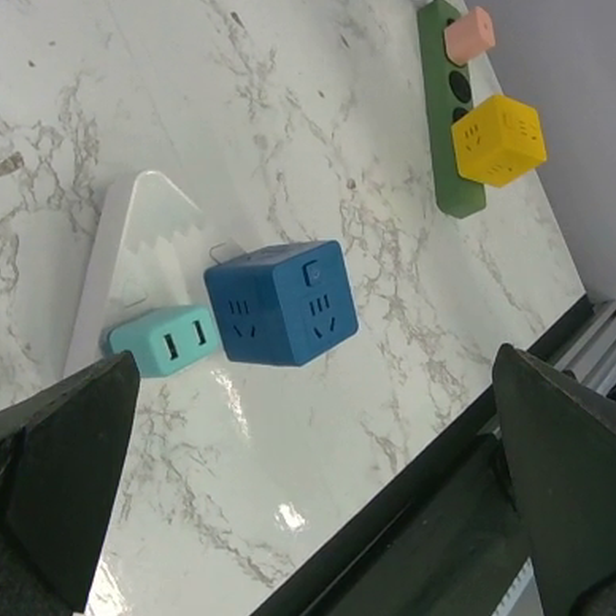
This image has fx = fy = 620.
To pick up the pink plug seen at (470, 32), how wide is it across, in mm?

51 millimetres

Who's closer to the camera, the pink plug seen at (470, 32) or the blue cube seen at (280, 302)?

the blue cube

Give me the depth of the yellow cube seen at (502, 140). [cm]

56.5 centimetres

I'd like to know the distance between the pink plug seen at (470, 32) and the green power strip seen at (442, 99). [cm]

7.3 centimetres

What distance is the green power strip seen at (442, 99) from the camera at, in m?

0.633 metres

